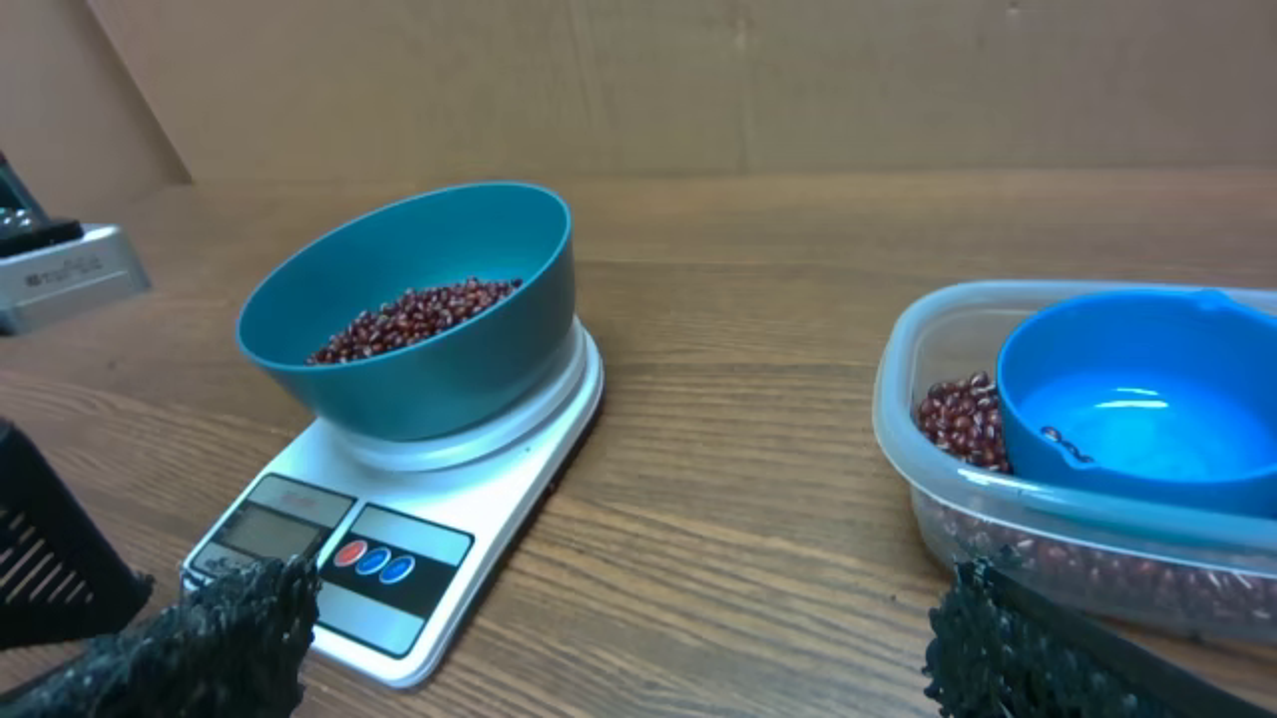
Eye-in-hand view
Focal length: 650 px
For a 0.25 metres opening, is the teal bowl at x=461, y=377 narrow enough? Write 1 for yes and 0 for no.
1
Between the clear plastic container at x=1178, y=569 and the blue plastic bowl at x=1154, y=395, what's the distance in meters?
I get 0.081 metres.
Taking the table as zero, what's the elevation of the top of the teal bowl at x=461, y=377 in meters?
It reaches 0.102 metres.
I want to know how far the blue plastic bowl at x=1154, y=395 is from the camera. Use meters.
Approximately 0.242 metres.
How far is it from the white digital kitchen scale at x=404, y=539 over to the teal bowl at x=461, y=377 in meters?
0.079 metres or so.
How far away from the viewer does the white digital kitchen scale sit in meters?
It's roughly 0.285 metres from the lens.
